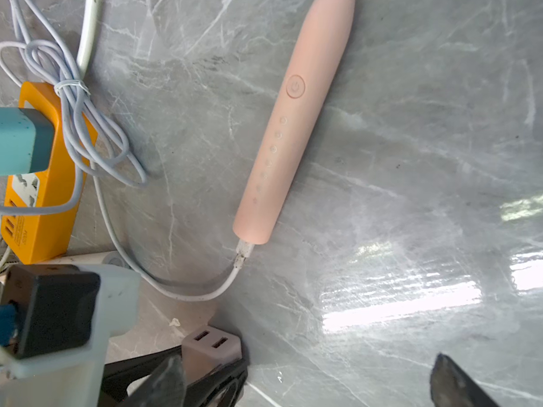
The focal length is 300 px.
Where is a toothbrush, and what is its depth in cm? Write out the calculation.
Position in the image: (321, 42)
Opposite edges: (282, 82), (324, 98)
Size in the image = sqrt((324 - 282)^2 + (98 - 82)^2) = 45 px
Physical size ≈ 2.3 cm
Depth = focal length * physical size / size in the image = 300 * 2.3 / 45 = 15.3 cm
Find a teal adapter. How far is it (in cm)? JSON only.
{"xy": [1, 138], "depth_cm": 20.1}
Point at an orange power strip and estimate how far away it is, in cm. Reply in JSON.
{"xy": [37, 236], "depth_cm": 27.1}
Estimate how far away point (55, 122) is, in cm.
22.7
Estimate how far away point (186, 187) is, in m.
0.225
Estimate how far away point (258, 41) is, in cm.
18.1
